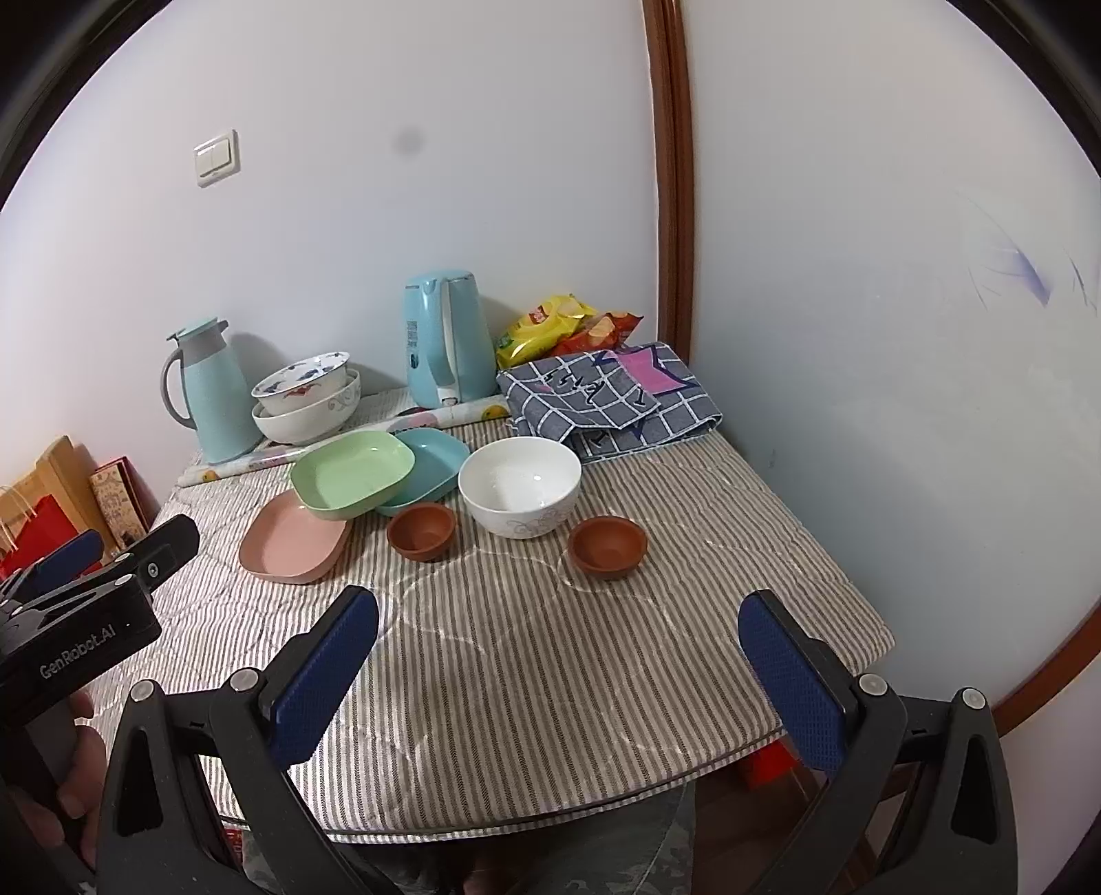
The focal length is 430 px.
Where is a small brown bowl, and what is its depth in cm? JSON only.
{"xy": [605, 545], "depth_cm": 39.7}
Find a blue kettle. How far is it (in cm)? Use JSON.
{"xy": [449, 346], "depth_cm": 57.1}
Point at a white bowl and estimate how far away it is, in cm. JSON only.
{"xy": [517, 486], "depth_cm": 46.0}
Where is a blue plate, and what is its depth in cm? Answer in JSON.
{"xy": [437, 451], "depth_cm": 53.4}
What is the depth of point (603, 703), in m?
0.283
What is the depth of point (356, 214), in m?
0.549
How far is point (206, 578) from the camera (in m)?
0.372
